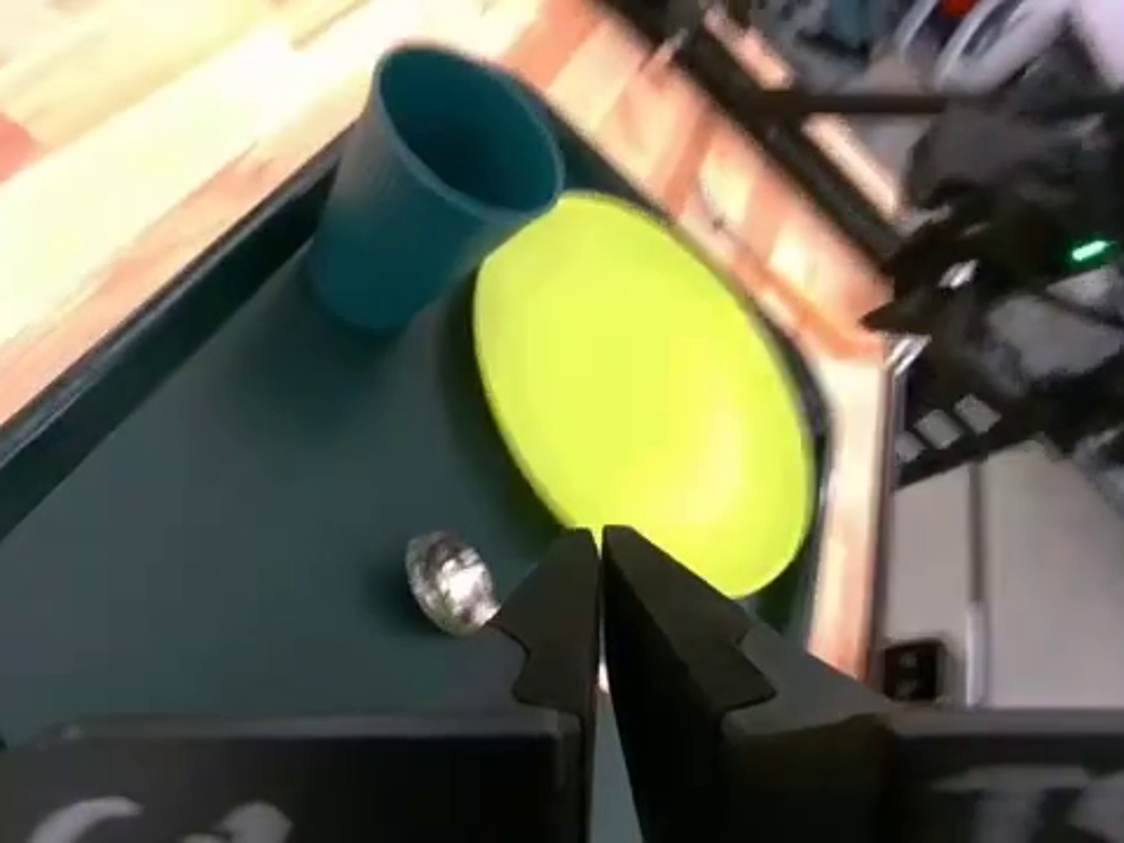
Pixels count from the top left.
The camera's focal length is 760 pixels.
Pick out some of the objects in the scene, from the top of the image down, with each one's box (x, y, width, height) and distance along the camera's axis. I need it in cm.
teal plastic cup: [307, 47, 257, 286], 32.5 cm
yellow-green plate: [473, 192, 342, 405], 43.8 cm

